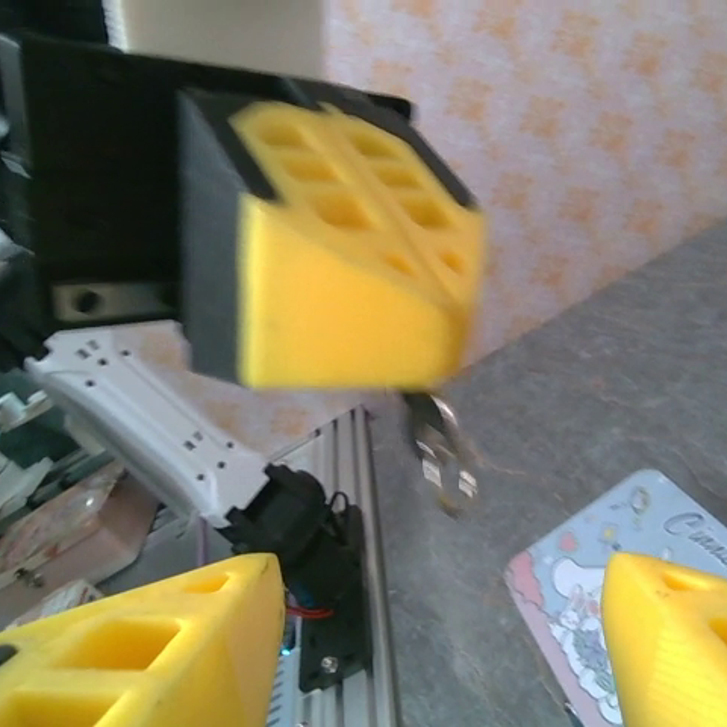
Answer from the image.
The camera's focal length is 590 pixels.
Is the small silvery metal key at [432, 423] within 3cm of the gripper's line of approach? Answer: yep
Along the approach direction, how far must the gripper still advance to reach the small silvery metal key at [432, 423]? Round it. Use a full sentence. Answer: The along-axis distance from the fingertips to the small silvery metal key at [432, 423] works out to 1in.
